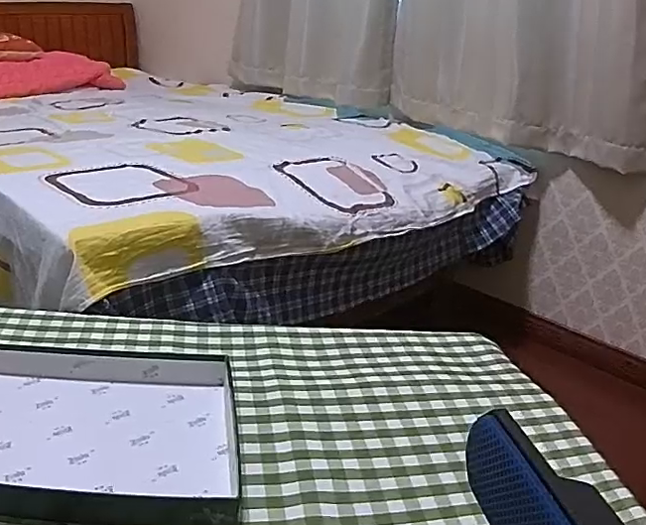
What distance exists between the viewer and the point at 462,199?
1518mm

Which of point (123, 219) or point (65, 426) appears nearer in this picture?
point (65, 426)

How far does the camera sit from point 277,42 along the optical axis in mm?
2266

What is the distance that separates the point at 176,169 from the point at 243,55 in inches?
54.62

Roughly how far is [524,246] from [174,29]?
6.372ft

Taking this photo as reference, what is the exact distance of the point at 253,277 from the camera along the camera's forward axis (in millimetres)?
1003

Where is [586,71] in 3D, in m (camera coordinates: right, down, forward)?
(0.761, -0.521, 1.547)

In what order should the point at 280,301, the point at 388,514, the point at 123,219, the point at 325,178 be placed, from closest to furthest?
the point at 388,514 < the point at 123,219 < the point at 280,301 < the point at 325,178

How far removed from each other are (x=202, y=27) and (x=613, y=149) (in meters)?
1.90

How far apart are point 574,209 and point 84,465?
1631 mm

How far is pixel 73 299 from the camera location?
0.75 meters

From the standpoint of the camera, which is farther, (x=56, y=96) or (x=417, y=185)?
(x=56, y=96)

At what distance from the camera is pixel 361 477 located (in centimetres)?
50.5

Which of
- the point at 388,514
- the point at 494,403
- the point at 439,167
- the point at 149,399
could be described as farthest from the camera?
the point at 439,167

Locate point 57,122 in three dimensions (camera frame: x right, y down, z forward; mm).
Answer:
(-725, -390, 1536)

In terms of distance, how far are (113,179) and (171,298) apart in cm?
29.8

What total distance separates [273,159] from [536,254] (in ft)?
3.14

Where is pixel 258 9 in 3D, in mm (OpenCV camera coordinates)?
(-230, -995, 2247)

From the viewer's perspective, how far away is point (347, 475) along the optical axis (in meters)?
0.50

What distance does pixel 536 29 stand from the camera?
1.60 metres

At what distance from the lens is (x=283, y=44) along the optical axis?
2247 millimetres

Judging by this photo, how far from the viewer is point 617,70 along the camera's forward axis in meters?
1.48

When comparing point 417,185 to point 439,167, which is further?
point 439,167
